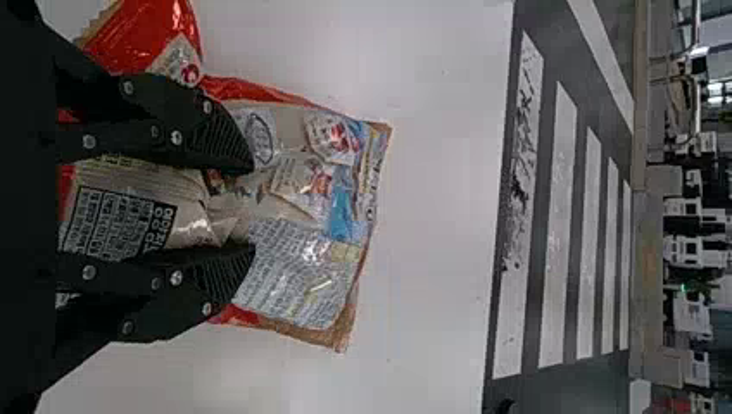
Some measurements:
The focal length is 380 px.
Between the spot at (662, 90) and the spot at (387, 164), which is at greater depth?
I'd go with the spot at (662, 90).
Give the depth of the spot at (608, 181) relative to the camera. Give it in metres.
Roughly 4.28m.
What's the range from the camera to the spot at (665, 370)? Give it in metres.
I'd estimate 4.90m.
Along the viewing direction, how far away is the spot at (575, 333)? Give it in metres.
Around 3.30m.
